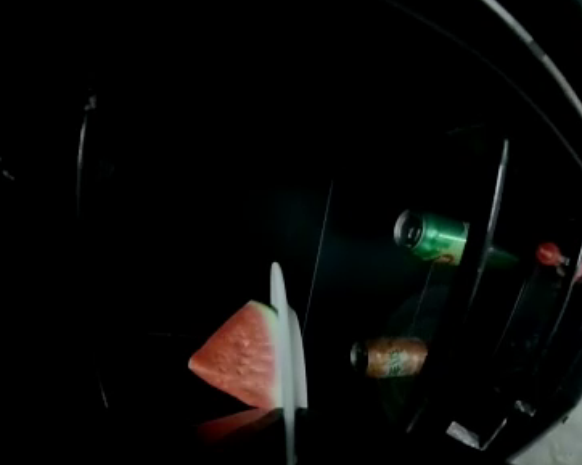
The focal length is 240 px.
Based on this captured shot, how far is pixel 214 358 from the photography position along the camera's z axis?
0.126 m

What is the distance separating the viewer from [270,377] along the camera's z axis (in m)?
0.116

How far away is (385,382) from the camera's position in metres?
0.288

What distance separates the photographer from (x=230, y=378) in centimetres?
11.9

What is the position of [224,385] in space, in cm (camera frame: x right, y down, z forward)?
(-4.0, 8.6, 11.9)

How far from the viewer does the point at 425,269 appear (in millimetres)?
330

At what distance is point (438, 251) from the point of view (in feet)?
0.821

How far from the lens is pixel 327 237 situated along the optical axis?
1.039ft

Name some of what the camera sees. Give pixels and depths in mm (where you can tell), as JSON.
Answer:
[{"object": "wedge", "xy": [238, 354], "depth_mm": 125}, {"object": "green can", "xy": [438, 235], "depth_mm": 245}, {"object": "brown can", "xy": [396, 358], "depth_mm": 288}, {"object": "plate", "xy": [288, 370]}]

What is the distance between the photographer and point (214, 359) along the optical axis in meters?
0.126
